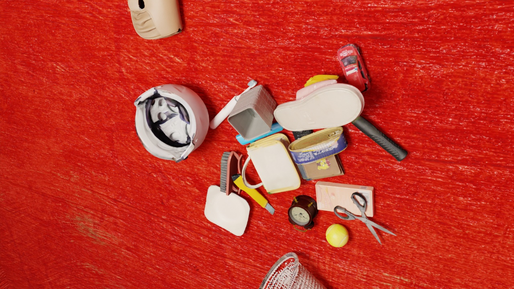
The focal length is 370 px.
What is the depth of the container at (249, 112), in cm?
98.4
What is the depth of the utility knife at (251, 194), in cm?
114.8
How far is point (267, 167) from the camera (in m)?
1.033
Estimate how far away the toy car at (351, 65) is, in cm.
86.5
